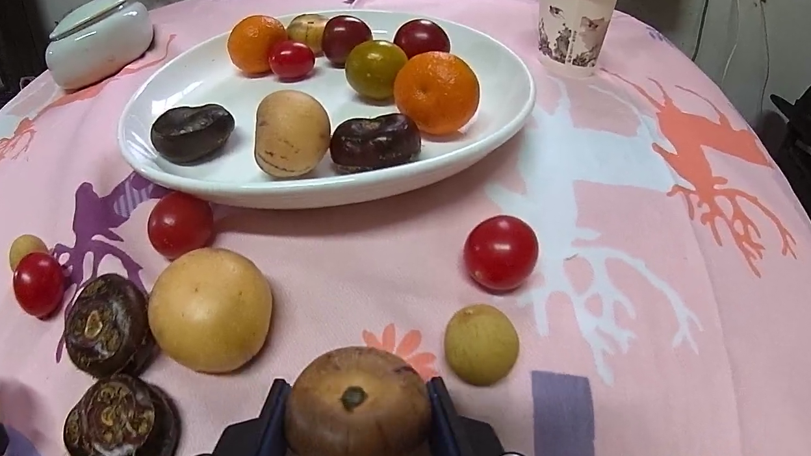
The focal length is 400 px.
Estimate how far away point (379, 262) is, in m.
0.164
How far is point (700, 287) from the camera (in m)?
0.138
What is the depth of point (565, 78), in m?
0.252
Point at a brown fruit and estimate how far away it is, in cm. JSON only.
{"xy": [359, 412], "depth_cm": 9.8}
